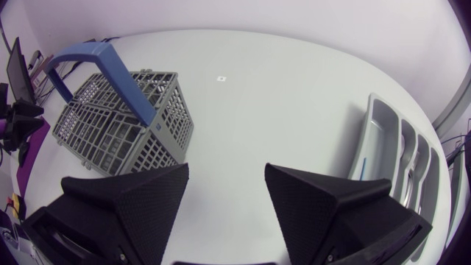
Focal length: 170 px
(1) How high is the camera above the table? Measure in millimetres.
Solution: 243
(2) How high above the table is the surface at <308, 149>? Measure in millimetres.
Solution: 0
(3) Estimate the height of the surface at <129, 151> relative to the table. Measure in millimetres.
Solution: 122
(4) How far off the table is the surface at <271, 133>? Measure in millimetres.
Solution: 0
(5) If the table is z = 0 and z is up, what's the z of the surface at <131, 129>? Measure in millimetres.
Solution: 120
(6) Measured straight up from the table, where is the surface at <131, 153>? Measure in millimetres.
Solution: 119
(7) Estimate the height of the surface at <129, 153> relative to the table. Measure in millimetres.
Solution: 121
